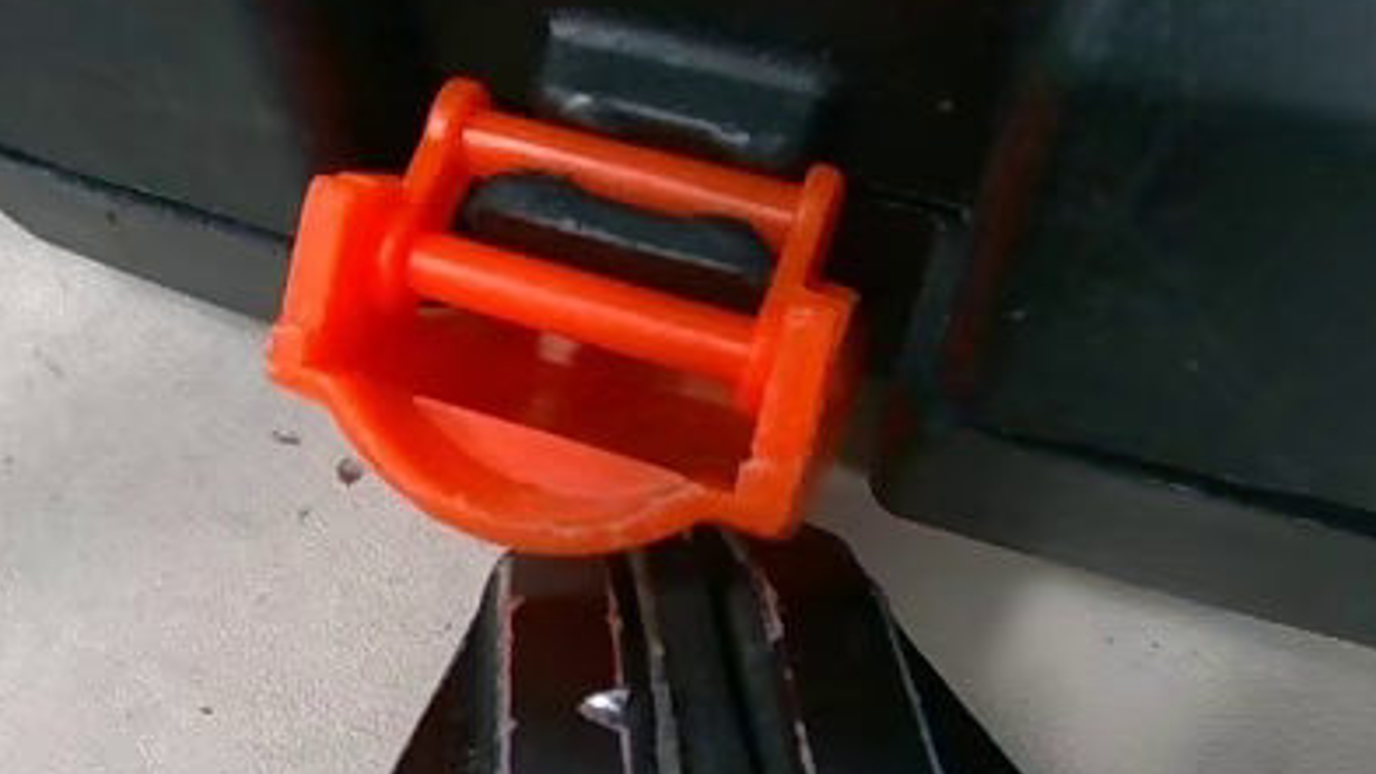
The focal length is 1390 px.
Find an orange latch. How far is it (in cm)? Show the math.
Position in the image: (575, 309)
Endpoints: (516, 552), (614, 140)
Span in the image = √((614 − 516)² + (552 − 140)²) = 423 px
Physical span ≈ 2.0 cm
Depth = focal length × physical span / span in the image = 1390 × 2.0 / 423 = 6.6 cm
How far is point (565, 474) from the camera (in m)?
0.067
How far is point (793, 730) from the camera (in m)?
0.068
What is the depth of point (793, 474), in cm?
6.1
